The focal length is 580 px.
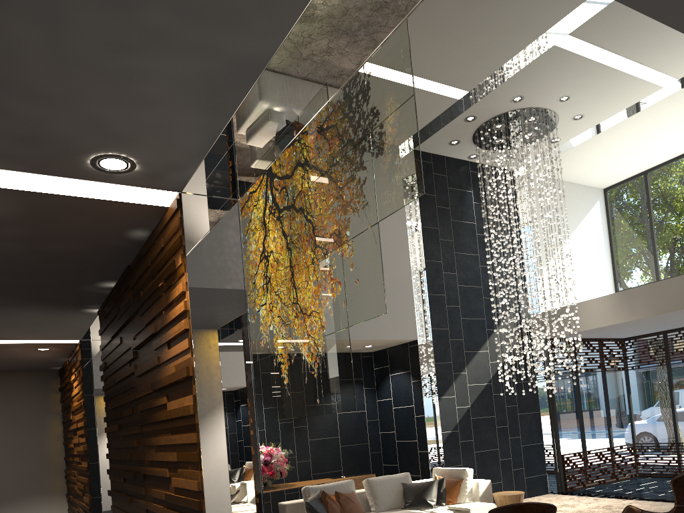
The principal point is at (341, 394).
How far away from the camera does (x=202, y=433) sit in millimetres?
2827

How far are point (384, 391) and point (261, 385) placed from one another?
218 centimetres

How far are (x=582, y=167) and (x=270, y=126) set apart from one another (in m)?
10.1

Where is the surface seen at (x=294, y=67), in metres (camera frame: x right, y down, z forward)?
(-0.16, -1.12, 1.96)

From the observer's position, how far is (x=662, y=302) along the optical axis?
8670 millimetres

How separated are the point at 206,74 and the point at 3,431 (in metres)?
8.18

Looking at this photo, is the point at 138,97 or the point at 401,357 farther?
the point at 401,357

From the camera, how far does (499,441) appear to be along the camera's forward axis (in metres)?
9.79

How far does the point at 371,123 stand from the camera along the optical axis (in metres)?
3.56

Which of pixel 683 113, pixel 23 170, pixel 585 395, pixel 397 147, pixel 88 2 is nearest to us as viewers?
pixel 88 2

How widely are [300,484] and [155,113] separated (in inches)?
265

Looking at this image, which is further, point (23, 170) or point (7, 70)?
point (23, 170)

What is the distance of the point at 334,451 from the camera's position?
9641 millimetres

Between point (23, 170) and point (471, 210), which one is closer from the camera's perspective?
point (23, 170)

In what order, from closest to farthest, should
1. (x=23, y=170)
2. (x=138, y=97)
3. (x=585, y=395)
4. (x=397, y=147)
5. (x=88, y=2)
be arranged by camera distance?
(x=88, y=2) → (x=138, y=97) → (x=23, y=170) → (x=397, y=147) → (x=585, y=395)

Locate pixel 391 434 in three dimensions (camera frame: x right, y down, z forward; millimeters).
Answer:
(849, 676, 9823)

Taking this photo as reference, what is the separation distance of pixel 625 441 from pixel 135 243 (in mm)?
10747

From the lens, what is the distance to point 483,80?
7629 millimetres

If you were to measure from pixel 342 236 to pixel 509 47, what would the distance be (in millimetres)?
4821

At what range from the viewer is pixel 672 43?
7180mm

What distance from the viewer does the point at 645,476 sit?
11.4 metres

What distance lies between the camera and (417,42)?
6732mm

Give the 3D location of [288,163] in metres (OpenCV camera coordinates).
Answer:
(-0.43, -1.83, 4.56)
